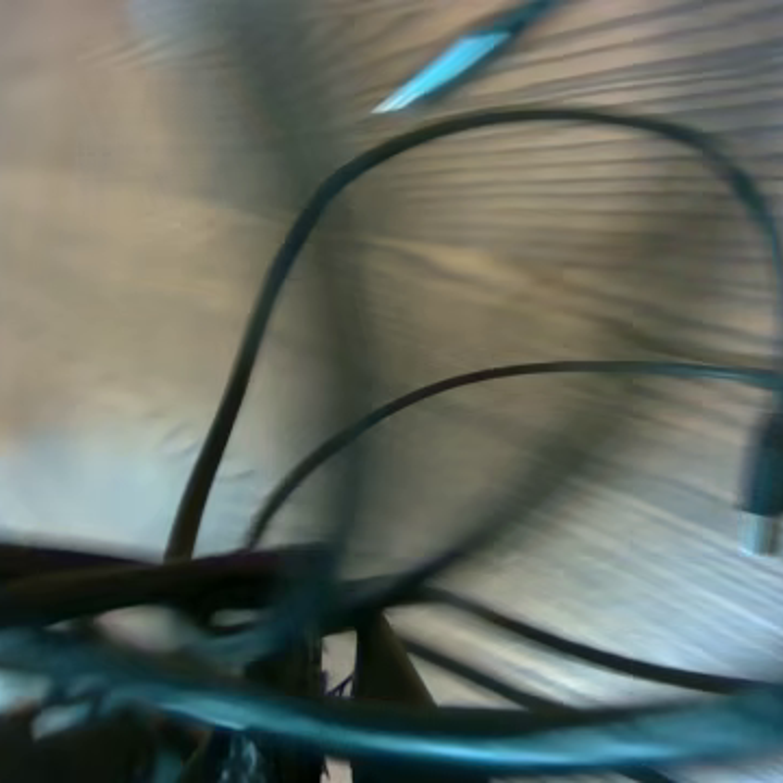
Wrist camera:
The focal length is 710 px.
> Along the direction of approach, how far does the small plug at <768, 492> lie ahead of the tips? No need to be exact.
6in
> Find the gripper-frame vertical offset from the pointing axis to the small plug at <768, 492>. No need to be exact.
3in down
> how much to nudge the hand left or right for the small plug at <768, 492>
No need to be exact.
6in to the right
